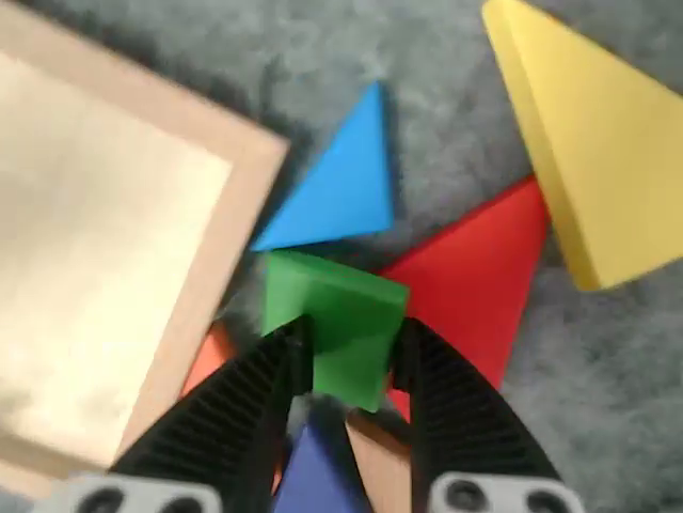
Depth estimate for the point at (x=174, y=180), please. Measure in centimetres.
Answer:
Around 11.7 cm
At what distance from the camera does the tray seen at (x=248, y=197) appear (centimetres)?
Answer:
Around 11.1 cm
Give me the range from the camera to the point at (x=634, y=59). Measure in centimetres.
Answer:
Around 11.2 cm
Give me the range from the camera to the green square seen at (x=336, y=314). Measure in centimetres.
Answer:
Around 11.4 cm
